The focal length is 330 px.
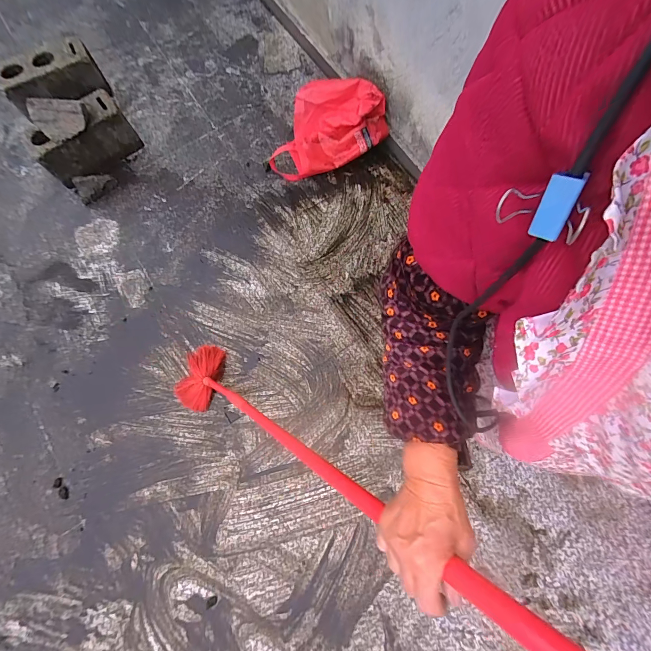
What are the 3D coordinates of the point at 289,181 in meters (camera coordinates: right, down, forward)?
(-0.167, -0.661, 1.509)

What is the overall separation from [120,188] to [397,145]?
1257 millimetres

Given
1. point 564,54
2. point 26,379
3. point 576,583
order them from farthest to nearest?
point 26,379, point 576,583, point 564,54

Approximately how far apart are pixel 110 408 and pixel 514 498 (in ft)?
4.99

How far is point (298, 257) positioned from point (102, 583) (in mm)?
1375

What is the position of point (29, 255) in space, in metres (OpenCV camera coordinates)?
(-1.248, -0.296, 1.387)

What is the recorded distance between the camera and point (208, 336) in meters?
1.32

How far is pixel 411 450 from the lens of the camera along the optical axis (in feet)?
1.21

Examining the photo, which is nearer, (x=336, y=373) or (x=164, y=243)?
(x=336, y=373)

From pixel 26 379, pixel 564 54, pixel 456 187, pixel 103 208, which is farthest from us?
pixel 103 208

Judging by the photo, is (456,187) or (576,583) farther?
(576,583)

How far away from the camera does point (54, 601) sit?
111.9cm

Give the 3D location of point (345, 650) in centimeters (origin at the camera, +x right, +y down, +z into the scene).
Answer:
(6.5, 105.4, 106.5)

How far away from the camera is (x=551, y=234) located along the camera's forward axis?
0.459 feet

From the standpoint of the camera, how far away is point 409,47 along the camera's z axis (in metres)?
1.16

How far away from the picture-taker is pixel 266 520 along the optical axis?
115.9 cm

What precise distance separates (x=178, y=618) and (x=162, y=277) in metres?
1.23

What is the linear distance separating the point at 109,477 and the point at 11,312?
2.609 feet

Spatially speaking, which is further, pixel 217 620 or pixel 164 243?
pixel 164 243

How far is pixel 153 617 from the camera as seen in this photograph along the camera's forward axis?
43.18 inches

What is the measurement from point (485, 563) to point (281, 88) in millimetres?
2231

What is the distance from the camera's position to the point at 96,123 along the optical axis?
1.31 m

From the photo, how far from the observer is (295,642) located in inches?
42.25
